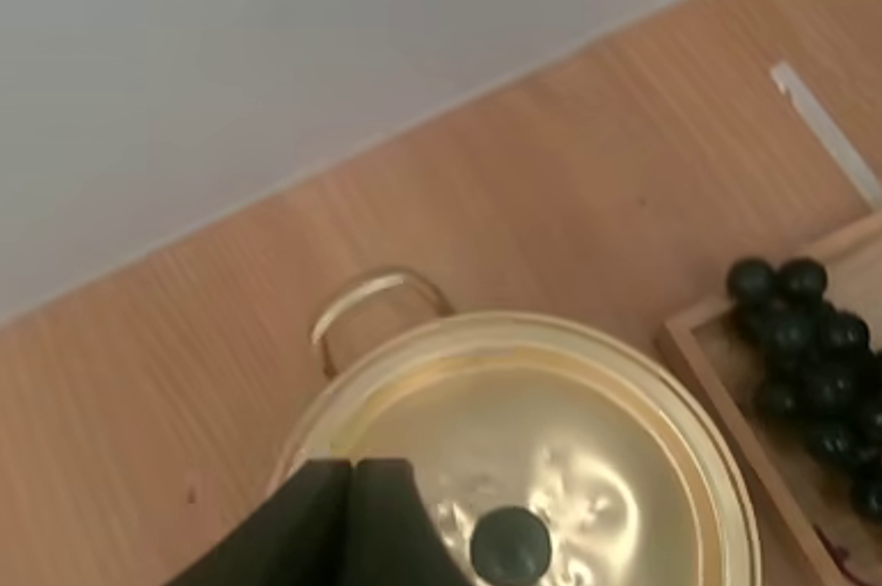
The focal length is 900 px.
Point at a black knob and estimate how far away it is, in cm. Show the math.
Pixel: (509, 545)
Endpoints: (468, 548), (553, 548)
Apparent size = 553 - 468 = 85 px
Real size ≈ 2.8 cm
Depth = focal length × real size / apparent size = 900 × 2.8 / 85 = 29.6 cm
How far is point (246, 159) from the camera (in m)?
0.400
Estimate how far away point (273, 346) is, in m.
0.410
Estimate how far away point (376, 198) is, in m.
0.433
